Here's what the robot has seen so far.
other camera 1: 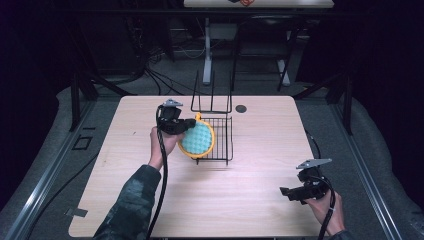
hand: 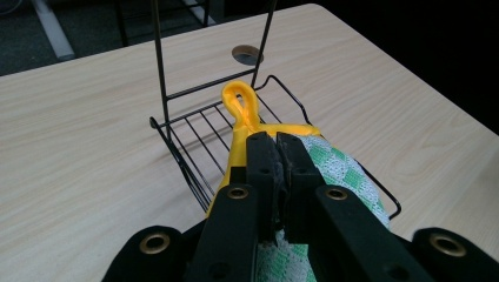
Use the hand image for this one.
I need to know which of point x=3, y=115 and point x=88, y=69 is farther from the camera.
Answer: point x=88, y=69
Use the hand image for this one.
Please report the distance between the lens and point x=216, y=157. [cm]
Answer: 27.7
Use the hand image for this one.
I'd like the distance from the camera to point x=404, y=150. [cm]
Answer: 33.4
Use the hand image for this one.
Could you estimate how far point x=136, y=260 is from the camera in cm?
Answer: 5.4
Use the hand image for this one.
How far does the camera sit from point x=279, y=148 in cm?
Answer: 10.5
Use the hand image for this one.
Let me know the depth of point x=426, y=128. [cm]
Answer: 36.9
